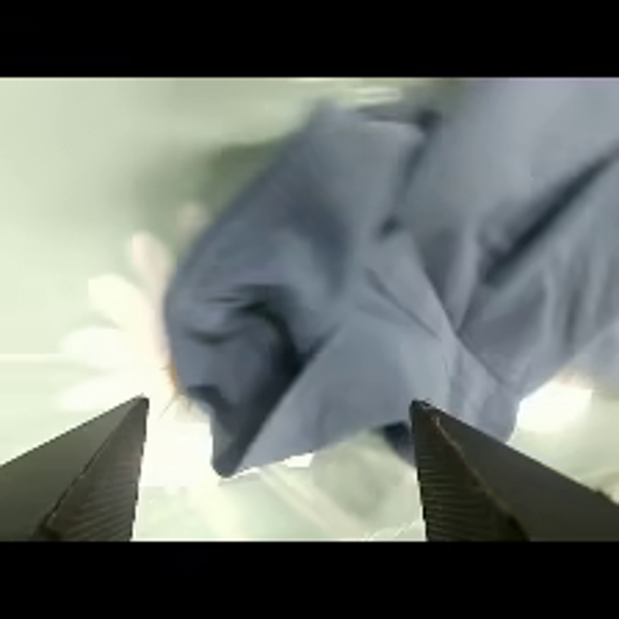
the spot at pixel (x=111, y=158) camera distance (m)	0.214
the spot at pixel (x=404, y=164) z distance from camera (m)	0.300
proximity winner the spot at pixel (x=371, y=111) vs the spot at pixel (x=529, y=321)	spot at pixel (x=371, y=111)
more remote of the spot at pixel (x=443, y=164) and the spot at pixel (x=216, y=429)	spot at pixel (x=443, y=164)
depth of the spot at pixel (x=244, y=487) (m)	0.300
